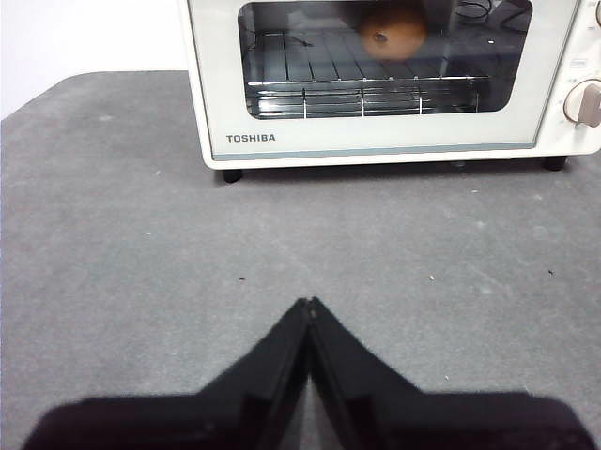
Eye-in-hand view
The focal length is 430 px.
Tell me the sideways offset of the oven relative to the end effector. Measure in inches. A rough figure will do. Leave out the unit. Use signs: + is right. 7
Approach-axis distance from fingertips to the oven, please. Measure in inches. A rough figure will do. Leave out the unit. 11
